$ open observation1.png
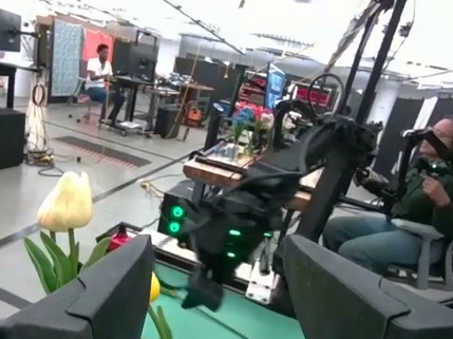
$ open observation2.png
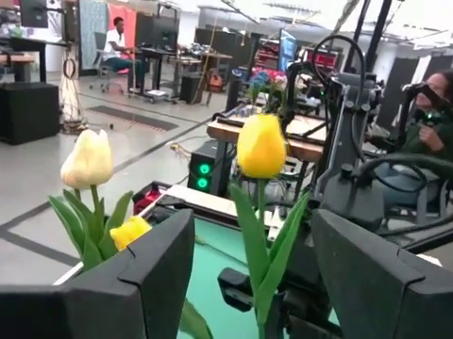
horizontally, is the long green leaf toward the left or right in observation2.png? left
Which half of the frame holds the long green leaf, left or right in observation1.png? left
